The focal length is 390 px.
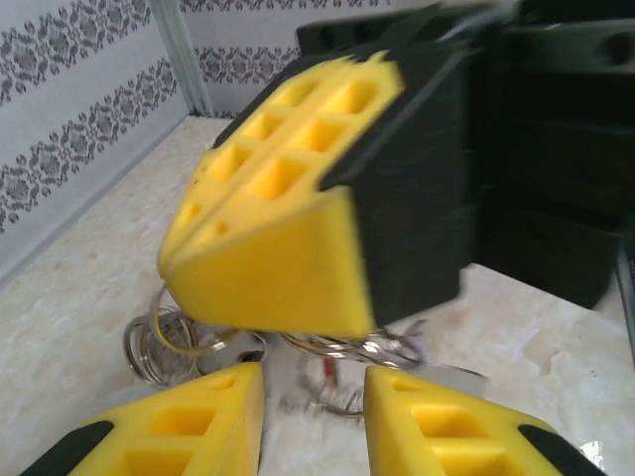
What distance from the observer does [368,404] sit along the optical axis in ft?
0.289

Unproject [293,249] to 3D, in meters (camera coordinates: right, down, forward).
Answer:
(-0.003, 0.001, 0.067)

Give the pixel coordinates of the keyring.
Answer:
(342, 347)

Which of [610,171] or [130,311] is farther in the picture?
[130,311]

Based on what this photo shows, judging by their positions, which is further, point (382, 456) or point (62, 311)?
point (62, 311)

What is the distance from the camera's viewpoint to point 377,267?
74mm

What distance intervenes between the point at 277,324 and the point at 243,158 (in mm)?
39

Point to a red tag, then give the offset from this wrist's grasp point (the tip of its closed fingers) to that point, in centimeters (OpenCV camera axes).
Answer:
[327,373], offset (1.5, 9.1, 27.7)

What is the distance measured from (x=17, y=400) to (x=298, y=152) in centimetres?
46.8

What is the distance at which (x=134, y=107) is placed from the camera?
0.705 metres

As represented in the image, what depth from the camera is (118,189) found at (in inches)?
25.06

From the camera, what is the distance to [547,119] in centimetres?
8.7

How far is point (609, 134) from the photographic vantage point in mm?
77

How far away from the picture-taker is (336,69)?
0.090 metres

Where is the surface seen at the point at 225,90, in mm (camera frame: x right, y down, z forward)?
(-177, -314, 810)

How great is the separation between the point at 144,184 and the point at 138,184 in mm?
11

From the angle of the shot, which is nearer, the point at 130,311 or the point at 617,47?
the point at 617,47

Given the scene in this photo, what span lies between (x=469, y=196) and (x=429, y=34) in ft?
0.122

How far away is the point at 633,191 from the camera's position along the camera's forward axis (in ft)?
0.256
